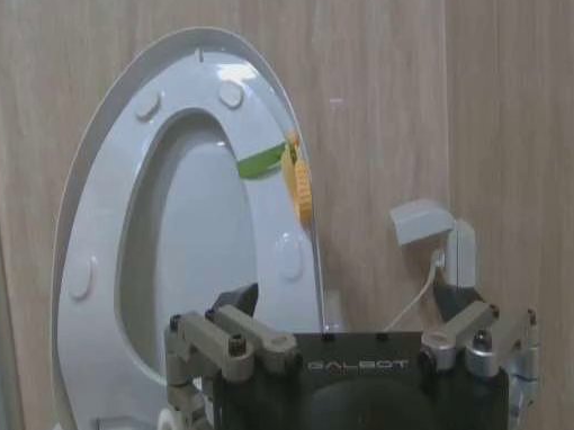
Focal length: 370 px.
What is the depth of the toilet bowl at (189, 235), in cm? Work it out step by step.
Real size ≈ 37.7 cm
Opposite edges: (56, 241), (314, 231)
Apparent size = sqrt((314 - 56)^2 + (241 - 231)^2) = 258 px
Depth = focal length * real size / apparent size = 370 * 37.7 / 258 = 54.1 cm
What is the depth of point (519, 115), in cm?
52.7
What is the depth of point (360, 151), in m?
0.846
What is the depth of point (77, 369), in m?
0.508
